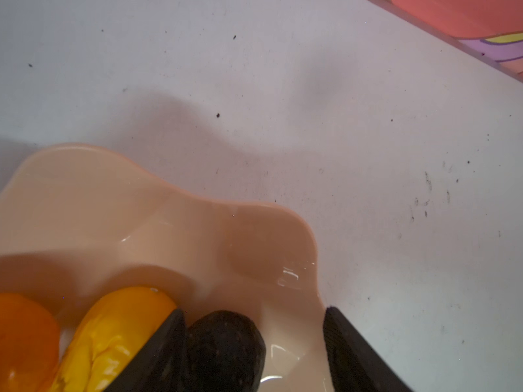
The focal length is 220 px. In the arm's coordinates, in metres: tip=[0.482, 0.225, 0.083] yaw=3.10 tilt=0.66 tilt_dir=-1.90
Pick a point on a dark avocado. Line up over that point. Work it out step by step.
Dark avocado: pixel (225, 346)
Spot straight below the gripper: (234, 289)
Offset right in the picture: about -0.009 m
Offset up in the picture: about -0.015 m
Picture right, in the arm's axes = (cos(yaw), sin(yaw)) = (cos(3.10), sin(3.10)) = (-0.999, 0.042)
Picture up, in the arm's axes = (-sin(yaw), cos(yaw)) = (-0.042, -0.999)
Move = offset right * picture right + offset up * picture up = -0.009 * (-0.999, 0.042) + (-0.015) * (-0.042, -0.999) = (0.010, 0.015) m
New position = tip + move = (0.482, 0.225) + (0.010, 0.015) = (0.492, 0.240) m
Length of the move = sqrt(0.010^2 + 0.015^2) = 0.018 m
Lined up already (within 0.02 m)? 0.018 < 0.02, so yes
